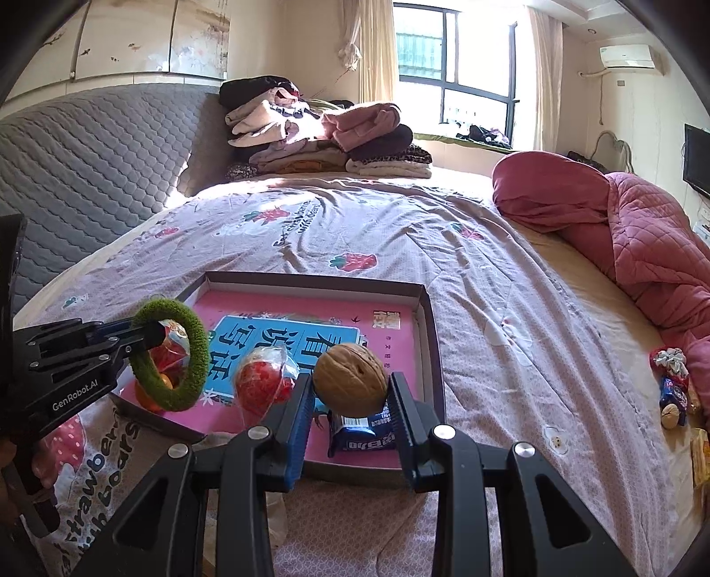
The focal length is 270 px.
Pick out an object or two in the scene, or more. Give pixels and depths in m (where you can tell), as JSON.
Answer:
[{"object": "blue snack packet", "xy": [362, 437], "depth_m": 0.167}, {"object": "walnut", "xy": [351, 377], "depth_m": 0.106}, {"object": "pink quilt", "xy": [644, 240]}, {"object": "fuzzy green ring", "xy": [195, 351]}]

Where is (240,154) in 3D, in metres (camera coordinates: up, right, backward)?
(0.795, -0.571, -1.139)

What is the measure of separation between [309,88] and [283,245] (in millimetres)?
2562

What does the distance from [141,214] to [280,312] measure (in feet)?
2.70

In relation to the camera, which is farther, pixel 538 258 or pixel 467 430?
pixel 538 258

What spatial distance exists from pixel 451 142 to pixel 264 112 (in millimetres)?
2038

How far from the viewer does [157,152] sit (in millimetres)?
703

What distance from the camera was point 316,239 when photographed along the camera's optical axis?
1.575 feet

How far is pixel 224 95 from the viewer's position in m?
0.98

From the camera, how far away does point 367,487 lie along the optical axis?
0.516ft

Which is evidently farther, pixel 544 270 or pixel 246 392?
pixel 544 270

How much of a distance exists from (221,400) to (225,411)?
13mm

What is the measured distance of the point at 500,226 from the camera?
53.2 cm

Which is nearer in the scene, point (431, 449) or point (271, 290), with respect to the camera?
point (431, 449)

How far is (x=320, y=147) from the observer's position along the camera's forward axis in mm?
1113

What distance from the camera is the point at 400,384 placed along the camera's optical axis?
0.10 meters

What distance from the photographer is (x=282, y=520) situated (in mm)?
126

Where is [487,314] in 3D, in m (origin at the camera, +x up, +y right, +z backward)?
(-0.004, 0.169, -0.311)
